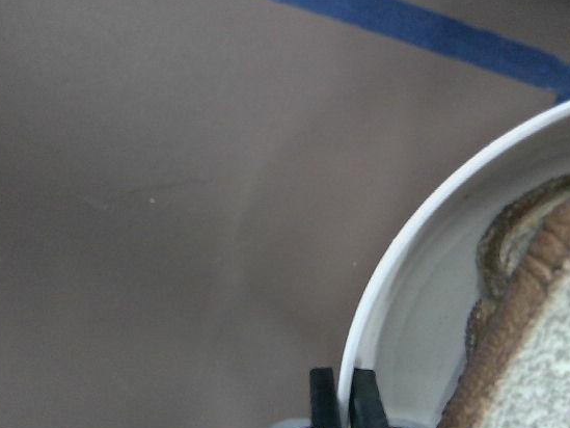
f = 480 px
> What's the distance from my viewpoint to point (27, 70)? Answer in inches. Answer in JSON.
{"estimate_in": 5.3}
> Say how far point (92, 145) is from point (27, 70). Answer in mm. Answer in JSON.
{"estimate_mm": 25}
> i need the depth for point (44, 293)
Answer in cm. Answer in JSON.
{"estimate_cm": 15.4}
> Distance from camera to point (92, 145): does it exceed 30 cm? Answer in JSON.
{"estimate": false}
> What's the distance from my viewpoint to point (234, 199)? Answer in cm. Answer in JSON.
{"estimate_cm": 14.8}
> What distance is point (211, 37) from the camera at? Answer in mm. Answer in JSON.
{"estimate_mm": 135}
